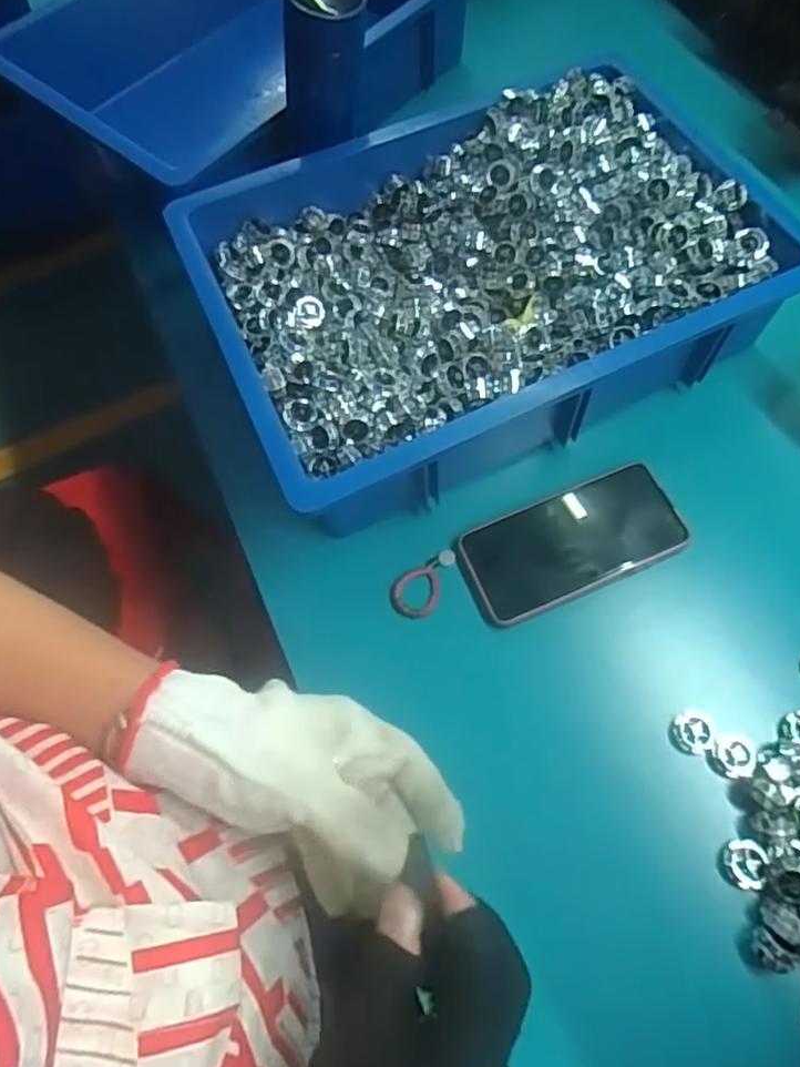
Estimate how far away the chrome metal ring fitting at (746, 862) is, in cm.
43.8
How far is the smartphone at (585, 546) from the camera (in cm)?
53.9
